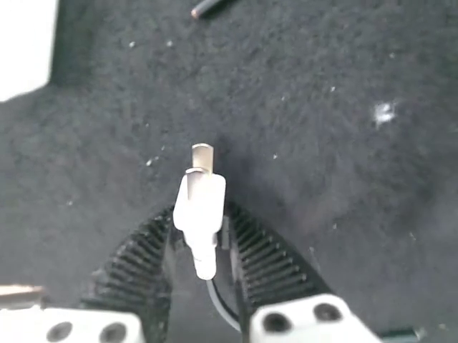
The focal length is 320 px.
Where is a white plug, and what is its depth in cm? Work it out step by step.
Pixel: (199, 206)
Endpoints: (174, 208), (223, 214)
Size in pixels = sqrt((223 - 174)**2 + (214 - 208)**2) = 49 px
True size ~ 1.7 cm
Depth = focal length * true size / size in pixels = 320 * 1.7 / 49 = 11.1 cm
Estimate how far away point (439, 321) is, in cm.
15.0
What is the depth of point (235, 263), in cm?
9.9
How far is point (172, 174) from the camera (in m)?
0.119
